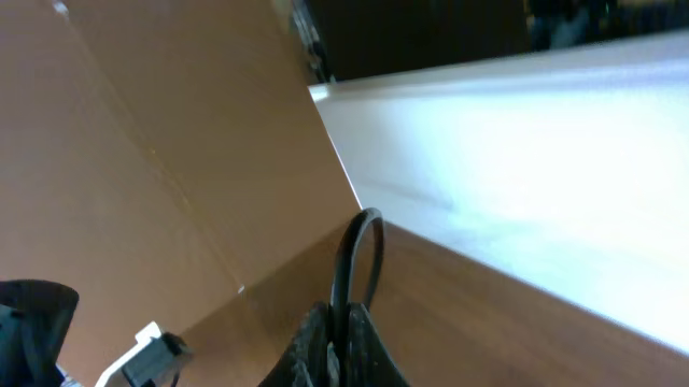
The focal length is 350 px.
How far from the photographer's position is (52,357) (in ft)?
0.877

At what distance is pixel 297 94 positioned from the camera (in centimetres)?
90.4

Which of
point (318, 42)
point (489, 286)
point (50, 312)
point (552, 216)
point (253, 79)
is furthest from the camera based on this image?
point (318, 42)

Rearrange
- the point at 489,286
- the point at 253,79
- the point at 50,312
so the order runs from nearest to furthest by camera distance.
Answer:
1. the point at 50,312
2. the point at 489,286
3. the point at 253,79

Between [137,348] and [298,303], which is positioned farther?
[298,303]

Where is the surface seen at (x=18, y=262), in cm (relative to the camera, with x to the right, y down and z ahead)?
(-63.4, 13.8, 68.0)

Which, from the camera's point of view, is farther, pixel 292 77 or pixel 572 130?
pixel 292 77

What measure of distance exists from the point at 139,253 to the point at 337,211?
20.19 inches

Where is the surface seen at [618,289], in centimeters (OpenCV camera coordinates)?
(38.3, 13.4, 47.8)

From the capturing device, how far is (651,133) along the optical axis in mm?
348

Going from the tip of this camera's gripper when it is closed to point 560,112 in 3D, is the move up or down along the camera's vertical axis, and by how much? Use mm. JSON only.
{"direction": "up", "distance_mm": 131}

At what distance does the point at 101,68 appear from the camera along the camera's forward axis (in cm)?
69.0

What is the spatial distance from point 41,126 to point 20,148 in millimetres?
55

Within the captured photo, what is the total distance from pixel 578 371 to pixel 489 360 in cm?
11.4

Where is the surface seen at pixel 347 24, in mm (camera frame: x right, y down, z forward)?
(15, -443, 913)

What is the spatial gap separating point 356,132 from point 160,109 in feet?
1.440

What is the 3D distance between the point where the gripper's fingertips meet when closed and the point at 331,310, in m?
0.008

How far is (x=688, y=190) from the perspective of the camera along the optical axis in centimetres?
34.9

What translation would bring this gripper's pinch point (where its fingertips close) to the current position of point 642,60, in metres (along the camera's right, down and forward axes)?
(0.286, -0.161, 0.234)

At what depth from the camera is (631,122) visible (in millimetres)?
357

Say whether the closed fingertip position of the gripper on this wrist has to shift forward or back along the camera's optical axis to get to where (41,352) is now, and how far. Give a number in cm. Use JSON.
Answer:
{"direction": "forward", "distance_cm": 16.5}

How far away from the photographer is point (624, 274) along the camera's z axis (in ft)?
1.504

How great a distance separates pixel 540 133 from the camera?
0.448m

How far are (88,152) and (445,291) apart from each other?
30.14 inches

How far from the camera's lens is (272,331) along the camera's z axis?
757 mm

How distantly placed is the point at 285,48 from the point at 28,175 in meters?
0.601

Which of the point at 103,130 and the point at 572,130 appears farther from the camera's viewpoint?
the point at 103,130
